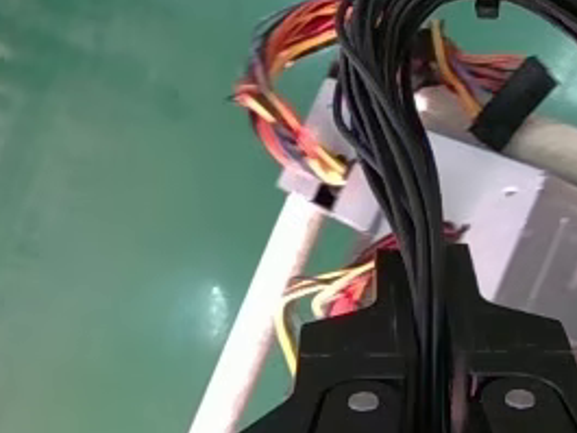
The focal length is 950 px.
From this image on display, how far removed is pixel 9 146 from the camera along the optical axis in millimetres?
3312

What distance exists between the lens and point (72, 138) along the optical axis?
3027 mm

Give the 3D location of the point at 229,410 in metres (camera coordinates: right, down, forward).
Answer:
(-0.037, 0.126, 0.615)

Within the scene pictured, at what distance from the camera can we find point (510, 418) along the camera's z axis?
0.12m

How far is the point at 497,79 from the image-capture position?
46.9 centimetres

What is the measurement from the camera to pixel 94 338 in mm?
2754

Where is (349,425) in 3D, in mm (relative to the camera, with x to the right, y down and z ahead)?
(8, 27, 118)

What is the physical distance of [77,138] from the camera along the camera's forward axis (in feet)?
9.84

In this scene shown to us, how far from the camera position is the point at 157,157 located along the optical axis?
2.68 m

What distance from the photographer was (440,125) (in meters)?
0.44

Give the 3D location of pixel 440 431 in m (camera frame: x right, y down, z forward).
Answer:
(0.023, 0.033, 0.140)

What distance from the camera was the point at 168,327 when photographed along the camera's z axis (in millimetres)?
2543
